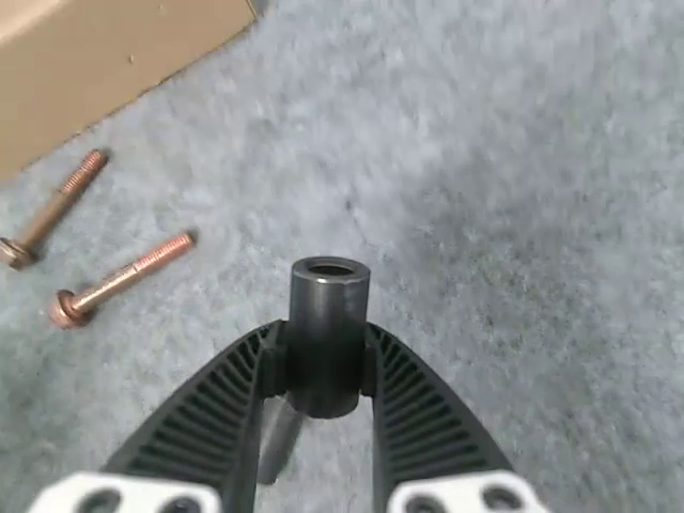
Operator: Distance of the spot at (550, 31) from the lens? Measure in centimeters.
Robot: 23.3 cm
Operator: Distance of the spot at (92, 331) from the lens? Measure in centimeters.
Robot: 23.9 cm
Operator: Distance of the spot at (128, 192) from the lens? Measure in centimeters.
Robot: 25.8 cm
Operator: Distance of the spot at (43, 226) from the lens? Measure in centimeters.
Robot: 25.1 cm
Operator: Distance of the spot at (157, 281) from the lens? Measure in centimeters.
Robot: 23.9 cm
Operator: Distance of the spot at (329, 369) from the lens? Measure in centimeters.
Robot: 11.9 cm
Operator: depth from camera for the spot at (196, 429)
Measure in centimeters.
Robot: 9.0 cm
